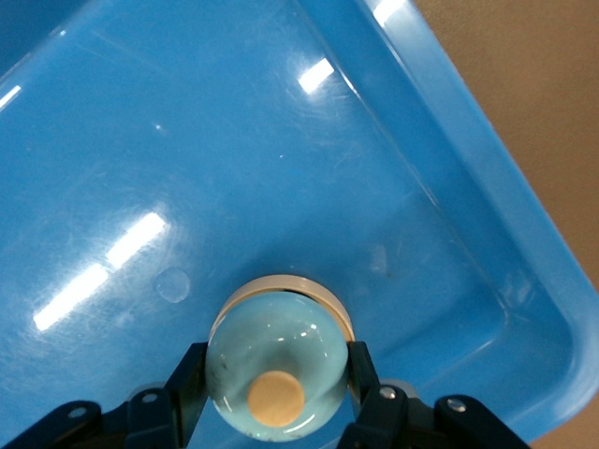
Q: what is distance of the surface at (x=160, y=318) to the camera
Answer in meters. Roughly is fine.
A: 0.17m
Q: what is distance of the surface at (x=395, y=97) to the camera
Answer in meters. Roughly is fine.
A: 0.14m
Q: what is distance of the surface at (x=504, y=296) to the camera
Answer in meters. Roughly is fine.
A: 0.16m
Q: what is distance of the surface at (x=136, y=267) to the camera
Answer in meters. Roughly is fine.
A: 0.16m
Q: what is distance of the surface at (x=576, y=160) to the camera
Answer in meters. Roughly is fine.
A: 0.15m
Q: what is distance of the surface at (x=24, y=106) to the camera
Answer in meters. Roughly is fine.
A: 0.15m
